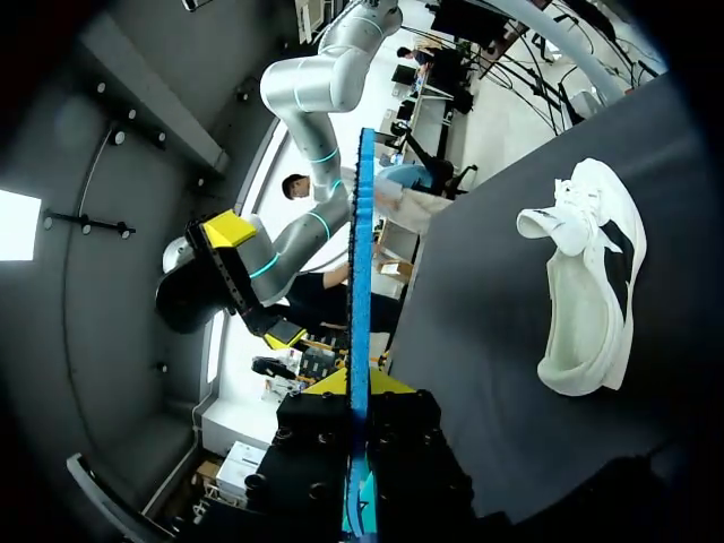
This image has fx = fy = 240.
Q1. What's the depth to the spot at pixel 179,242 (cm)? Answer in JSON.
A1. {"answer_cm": 27.2}

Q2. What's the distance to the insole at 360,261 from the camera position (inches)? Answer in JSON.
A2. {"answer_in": 3.1}

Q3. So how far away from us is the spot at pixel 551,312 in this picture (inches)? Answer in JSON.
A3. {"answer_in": 10.4}

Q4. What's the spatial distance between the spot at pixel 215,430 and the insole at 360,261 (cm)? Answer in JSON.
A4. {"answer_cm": 402.6}

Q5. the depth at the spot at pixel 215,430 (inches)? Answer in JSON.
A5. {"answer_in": 100.7}

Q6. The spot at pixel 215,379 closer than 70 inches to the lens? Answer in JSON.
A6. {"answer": false}

